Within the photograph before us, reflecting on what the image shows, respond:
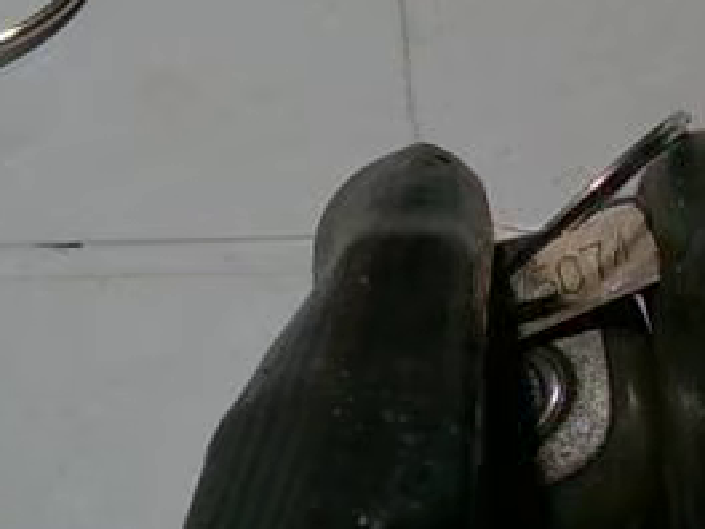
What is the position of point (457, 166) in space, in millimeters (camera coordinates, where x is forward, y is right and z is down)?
(105, 10, -9)

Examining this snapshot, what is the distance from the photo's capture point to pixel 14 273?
13.1cm

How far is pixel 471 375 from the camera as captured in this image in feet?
0.226

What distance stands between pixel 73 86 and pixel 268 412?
94 mm

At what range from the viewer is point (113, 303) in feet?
0.412

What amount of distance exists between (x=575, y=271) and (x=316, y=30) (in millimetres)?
60

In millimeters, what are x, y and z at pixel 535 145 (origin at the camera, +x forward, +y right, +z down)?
(125, 22, -14)

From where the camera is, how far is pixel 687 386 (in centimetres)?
7.9

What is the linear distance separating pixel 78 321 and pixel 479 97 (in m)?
0.054

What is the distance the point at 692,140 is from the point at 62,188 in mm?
77

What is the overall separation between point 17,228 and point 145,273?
0.064ft

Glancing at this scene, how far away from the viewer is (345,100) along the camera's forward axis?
13.8cm

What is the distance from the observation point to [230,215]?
0.130 m

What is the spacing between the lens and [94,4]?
16.0 cm

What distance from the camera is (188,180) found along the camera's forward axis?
5.30 inches

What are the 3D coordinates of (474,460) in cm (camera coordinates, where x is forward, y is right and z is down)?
(6.4, 0.7, 1.1)

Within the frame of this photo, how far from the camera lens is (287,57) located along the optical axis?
0.145m
